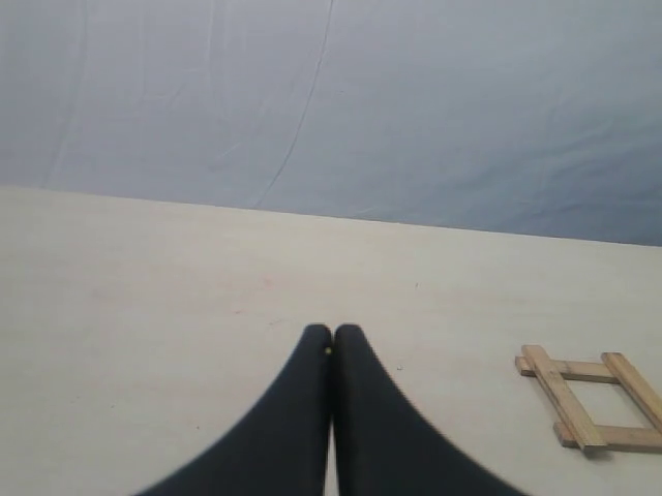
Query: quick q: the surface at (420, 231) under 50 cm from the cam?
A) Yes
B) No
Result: B)
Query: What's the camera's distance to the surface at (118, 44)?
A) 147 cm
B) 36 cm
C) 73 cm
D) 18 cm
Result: C)
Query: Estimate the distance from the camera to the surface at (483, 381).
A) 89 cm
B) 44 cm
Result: B)
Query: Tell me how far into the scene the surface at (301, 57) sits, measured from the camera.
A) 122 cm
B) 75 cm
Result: B)
